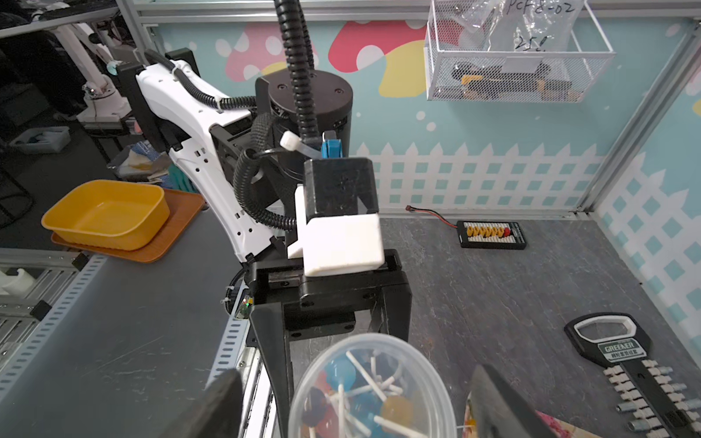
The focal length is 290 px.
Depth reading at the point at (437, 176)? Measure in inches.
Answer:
30 inches
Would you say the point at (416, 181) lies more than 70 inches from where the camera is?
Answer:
No
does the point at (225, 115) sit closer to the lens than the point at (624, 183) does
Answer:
Yes
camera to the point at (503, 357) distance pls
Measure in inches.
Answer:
20 inches
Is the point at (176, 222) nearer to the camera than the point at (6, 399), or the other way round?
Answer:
The point at (6, 399)
